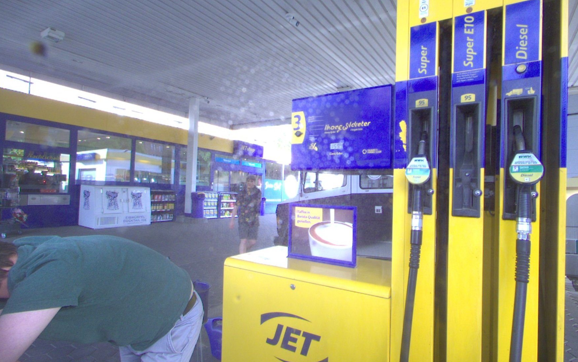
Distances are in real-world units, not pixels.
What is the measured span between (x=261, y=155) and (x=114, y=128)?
756cm

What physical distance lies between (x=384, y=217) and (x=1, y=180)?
847 centimetres

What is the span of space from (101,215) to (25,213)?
1.79 meters

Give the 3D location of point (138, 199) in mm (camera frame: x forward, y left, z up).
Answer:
(10411, 4818, -574)

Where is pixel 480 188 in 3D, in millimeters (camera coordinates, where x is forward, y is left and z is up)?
(1283, -751, -28)

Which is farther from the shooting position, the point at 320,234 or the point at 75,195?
the point at 75,195

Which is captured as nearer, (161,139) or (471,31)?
(471,31)

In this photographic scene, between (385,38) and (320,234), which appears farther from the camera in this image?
(320,234)

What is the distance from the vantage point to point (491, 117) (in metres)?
1.28

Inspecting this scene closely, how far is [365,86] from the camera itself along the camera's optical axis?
1283 millimetres

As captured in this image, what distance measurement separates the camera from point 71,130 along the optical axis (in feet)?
31.2

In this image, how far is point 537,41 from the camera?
102cm

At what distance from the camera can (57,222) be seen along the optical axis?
933 cm

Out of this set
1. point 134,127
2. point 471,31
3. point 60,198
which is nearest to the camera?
point 471,31

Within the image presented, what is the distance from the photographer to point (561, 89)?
117 centimetres

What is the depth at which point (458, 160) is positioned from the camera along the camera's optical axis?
1.21 meters

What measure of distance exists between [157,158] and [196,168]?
21.2ft

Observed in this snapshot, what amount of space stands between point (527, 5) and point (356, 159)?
0.69m

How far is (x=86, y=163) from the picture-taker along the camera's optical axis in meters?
10.5

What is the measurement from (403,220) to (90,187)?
345 inches

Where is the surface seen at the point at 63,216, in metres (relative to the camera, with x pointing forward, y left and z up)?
(9.46, 6.59, -0.99)

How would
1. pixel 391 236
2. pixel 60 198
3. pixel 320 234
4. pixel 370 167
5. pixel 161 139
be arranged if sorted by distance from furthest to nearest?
pixel 161 139, pixel 60 198, pixel 320 234, pixel 391 236, pixel 370 167

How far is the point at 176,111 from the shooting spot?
14565mm
